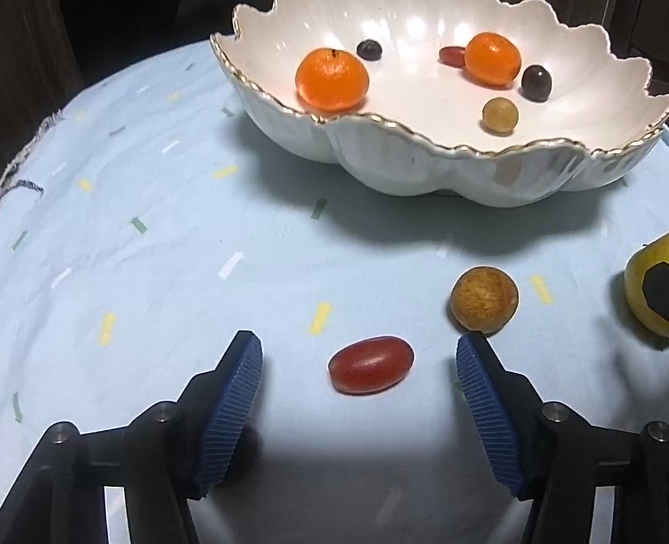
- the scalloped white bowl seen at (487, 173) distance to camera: 12.6 cm
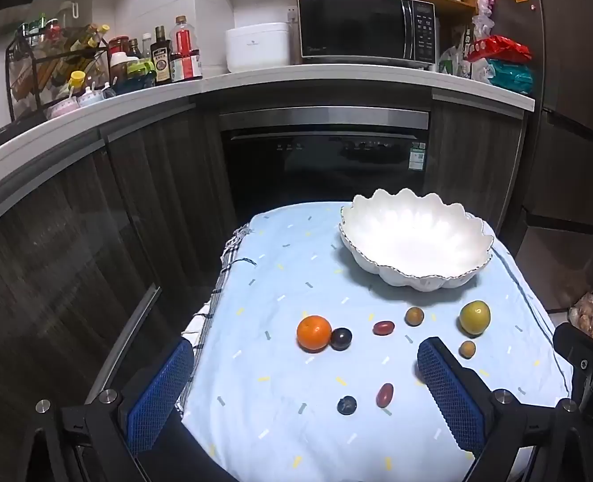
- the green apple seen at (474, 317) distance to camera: 30.2 cm
